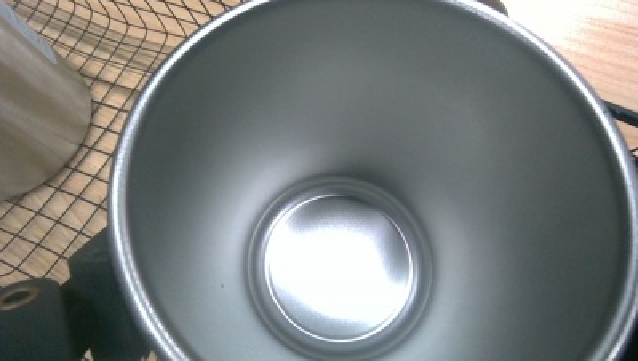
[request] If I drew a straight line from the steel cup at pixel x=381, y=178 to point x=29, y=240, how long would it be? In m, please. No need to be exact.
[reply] Approximately 0.17 m.
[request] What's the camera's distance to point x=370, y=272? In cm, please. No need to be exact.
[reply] Approximately 13 cm.
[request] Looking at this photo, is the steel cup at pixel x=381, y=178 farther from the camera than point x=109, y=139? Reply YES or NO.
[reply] NO.
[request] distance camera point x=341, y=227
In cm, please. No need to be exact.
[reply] Approximately 13 cm.
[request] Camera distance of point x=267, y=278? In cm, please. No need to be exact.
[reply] Approximately 12 cm.
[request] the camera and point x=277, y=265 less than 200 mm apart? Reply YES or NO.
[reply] YES.
